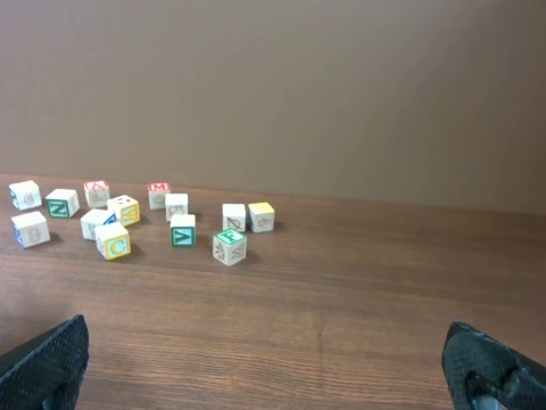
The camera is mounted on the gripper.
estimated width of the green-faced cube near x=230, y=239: 0.04 metres
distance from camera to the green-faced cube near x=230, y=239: 0.43 metres
